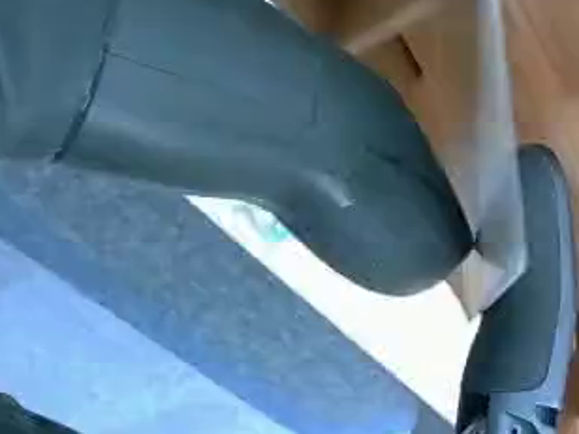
Compared with the surface at 23,192, is the surface at 414,346 farther from the camera?
no

what's the real distance the surface at 70,200 to the surface at 181,404
I need it in meters.
approximately 0.7 m

The surface at 185,372 — depth? I need it in meters.
approximately 1.9 m

What's the camera's distance to the surface at 70,200? I need it in meters.
approximately 1.5 m

depth of the surface at 243,273 relative to the surface at 269,235, how much more
I need it in meters.
approximately 1.3 m

Estimate depth: the surface at 181,404. I need it in meters.
approximately 2.0 m

What is the direct line distance between the surface at 185,372 and the surface at 269,235? I need it in meters.
approximately 1.6 m

How much distance lies between the surface at 414,346 and the surface at 23,192, point to point? I need it in meters.
approximately 1.2 m

